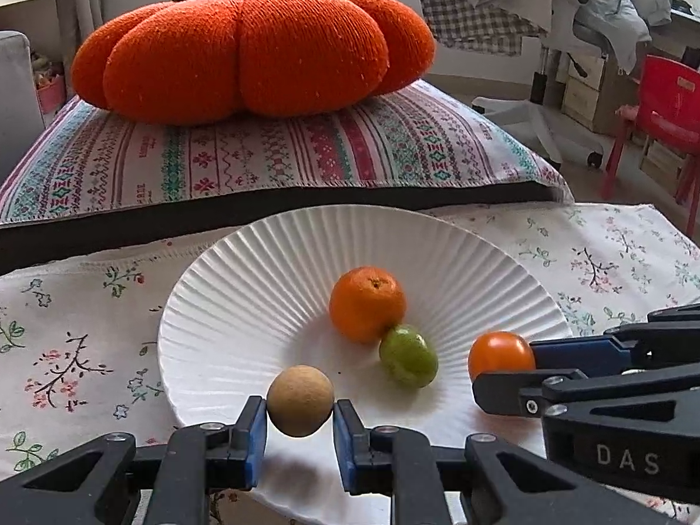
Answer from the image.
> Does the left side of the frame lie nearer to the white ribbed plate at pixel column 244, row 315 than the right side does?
yes
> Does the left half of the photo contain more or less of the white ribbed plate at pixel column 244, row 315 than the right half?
more
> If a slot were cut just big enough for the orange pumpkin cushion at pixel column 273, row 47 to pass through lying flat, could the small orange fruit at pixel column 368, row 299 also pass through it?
yes
